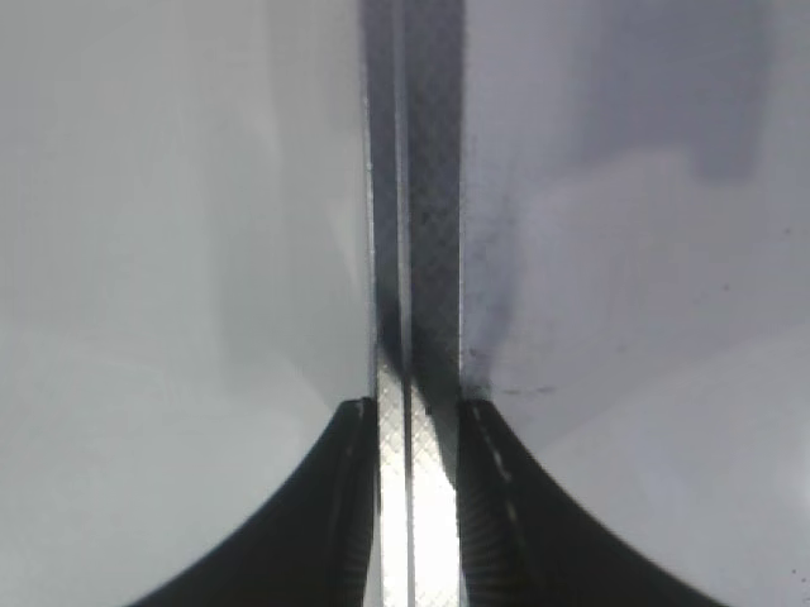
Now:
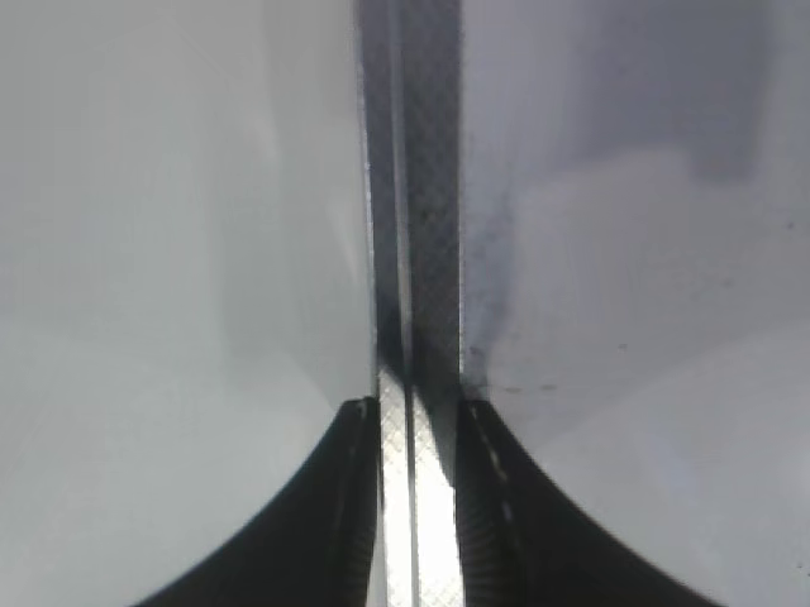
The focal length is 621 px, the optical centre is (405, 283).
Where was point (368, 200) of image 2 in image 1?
[371, 201]
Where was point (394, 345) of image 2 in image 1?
[393, 346]
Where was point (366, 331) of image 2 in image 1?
[366, 333]
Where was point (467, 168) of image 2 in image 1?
[470, 170]
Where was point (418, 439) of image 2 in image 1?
[415, 440]
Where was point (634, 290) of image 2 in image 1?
[633, 293]
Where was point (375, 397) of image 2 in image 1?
[373, 398]
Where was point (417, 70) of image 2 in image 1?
[421, 71]
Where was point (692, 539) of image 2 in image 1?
[688, 541]
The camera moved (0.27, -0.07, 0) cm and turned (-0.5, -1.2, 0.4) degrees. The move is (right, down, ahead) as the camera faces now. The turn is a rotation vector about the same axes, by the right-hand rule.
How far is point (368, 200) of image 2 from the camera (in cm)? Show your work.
In image 1: (371, 201)
Lens distortion: small
With the camera's turn undone = (371, 201) rotated by (0.5, 1.2, -0.4) degrees = (383, 196)
Shift in x = 383 - 368 = 15 px
Pixels from centre = 383 - 405 = -22 px
Depth = (focal length * move right - pixels from centre * move ahead) / shift = (621 * 0.27 - (-22) * 0) / 15 = (167.67 - 0) / 15 = 167.67 / 15 = 11.2 cm
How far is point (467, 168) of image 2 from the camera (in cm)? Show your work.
In image 1: (470, 170)
Lens distortion: small
With the camera's turn undone = (470, 170) rotated by (0.5, 1.2, -0.4) degrees = (482, 164)
Shift in x = 482 - 467 = 15 px
Pixels from centre = 482 - 405 = 77 px
Depth = (focal length * move right - pixels from centre * move ahead) / shift = (621 * 0.27 - 77 * 0) / 15 = (167.67 - 0) / 15 = 167.67 / 15 = 11.2 cm
